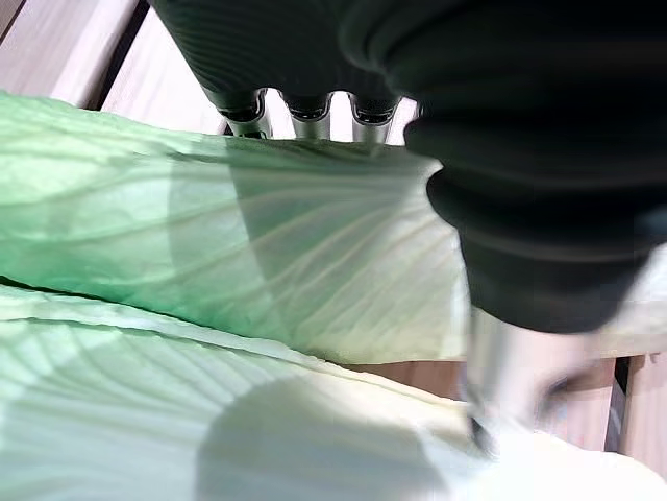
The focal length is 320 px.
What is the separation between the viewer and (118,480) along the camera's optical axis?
0.332ft

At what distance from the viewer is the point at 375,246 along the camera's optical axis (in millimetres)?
122

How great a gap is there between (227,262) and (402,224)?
6.6 cm

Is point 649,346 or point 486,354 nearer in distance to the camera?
point 486,354

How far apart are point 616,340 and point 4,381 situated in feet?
0.76

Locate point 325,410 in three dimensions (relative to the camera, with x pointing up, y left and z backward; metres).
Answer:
(-0.050, 0.006, -0.117)

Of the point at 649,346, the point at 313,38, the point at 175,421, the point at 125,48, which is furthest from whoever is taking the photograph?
the point at 125,48

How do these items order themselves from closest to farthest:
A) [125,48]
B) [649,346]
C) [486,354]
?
[486,354] → [649,346] → [125,48]

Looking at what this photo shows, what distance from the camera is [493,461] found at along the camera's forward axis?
0.12 m

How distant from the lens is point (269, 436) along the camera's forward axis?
0.11 metres

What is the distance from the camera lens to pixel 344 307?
0.400ft

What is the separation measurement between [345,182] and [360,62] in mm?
65

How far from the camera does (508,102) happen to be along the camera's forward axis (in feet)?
0.16

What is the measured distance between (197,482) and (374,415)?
0.06m

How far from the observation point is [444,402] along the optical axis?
125mm

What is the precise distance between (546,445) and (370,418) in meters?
0.07

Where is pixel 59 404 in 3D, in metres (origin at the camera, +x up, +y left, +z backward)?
(-0.045, 0.093, -0.108)

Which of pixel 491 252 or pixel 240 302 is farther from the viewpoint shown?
pixel 240 302

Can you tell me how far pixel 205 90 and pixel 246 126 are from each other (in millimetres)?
24

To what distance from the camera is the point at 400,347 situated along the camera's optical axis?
126 millimetres

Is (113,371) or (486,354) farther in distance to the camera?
(113,371)

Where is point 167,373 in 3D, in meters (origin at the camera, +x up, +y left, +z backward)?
(-0.037, 0.062, -0.117)

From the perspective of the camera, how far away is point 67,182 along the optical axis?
119mm
